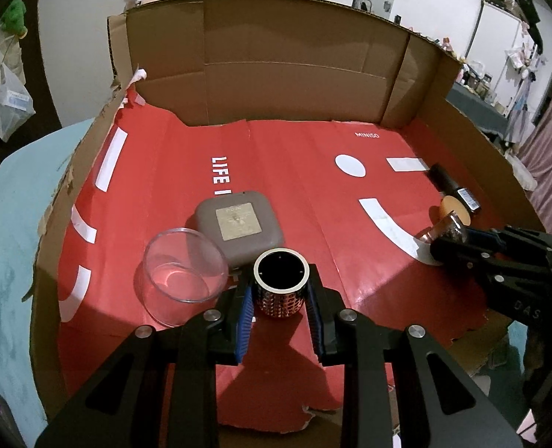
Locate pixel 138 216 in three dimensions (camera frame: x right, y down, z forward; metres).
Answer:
(-0.086, -0.004, 0.124)

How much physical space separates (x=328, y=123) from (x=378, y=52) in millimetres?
105

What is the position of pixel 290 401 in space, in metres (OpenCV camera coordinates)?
(0.007, 0.090, 0.089)

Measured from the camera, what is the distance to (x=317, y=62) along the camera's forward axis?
18.1 centimetres

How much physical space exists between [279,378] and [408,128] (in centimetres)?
32.7

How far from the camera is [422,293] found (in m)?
0.13

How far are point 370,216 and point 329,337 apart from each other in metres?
0.12

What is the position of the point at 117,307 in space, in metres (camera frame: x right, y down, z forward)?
(-0.080, 0.043, 0.089)

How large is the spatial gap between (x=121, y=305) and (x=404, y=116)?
353mm

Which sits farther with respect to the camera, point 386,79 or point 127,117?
point 386,79

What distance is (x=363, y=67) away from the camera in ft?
0.62

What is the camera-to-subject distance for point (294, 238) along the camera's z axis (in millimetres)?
148

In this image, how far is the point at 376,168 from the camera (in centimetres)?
21.0

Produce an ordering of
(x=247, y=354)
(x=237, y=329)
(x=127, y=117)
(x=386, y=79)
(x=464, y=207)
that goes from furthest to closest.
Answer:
1. (x=386, y=79)
2. (x=464, y=207)
3. (x=127, y=117)
4. (x=247, y=354)
5. (x=237, y=329)

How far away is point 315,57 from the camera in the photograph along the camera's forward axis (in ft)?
0.58

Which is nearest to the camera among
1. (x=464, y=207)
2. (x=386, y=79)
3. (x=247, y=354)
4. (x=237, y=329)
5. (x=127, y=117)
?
(x=237, y=329)

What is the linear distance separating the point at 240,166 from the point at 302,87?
0.357 ft

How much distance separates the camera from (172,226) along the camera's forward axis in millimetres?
138

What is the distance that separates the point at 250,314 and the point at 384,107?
0.28 m

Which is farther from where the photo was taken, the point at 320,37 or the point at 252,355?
the point at 320,37

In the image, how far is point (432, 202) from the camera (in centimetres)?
19.4

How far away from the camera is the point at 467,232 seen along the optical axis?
0.459 feet

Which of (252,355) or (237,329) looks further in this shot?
(252,355)
